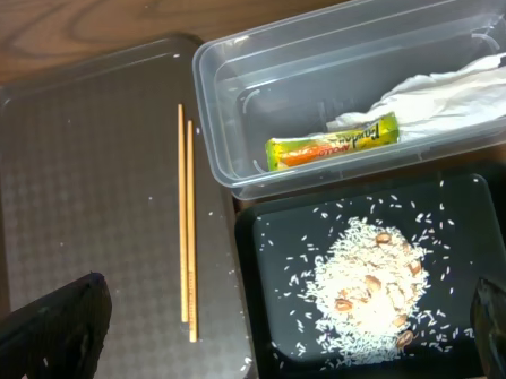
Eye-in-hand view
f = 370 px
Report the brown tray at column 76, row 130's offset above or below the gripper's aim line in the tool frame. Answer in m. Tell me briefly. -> You'd move 0.064 m down.
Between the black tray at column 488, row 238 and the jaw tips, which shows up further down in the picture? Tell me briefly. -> In the picture, the jaw tips appear further down.
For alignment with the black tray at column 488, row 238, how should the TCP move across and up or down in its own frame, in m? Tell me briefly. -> Shift 0.199 m to the right and 0.137 m down.
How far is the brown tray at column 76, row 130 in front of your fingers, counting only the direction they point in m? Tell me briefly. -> 0.347 m from the fingertips.
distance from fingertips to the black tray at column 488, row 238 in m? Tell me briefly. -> The black tray at column 488, row 238 is 0.335 m away.
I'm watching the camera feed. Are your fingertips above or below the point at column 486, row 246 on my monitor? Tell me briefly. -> In the 2D image, the fingertips are below the point at column 486, row 246.
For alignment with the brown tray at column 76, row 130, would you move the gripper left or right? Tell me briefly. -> For the brown tray at column 76, row 130, it's left.
